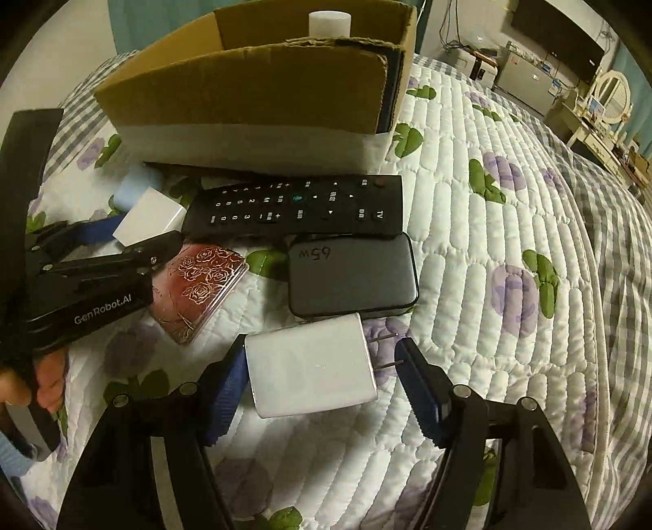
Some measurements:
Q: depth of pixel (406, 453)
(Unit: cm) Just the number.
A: 10.8
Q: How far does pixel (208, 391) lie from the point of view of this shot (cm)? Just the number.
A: 7.2
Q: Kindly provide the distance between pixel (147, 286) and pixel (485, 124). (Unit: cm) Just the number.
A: 34.1
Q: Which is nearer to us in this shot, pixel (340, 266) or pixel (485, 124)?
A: pixel (340, 266)
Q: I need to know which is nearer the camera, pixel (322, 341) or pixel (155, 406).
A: pixel (155, 406)
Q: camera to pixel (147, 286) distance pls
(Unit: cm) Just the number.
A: 11.1
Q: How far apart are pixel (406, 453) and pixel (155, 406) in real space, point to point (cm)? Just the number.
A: 12.5
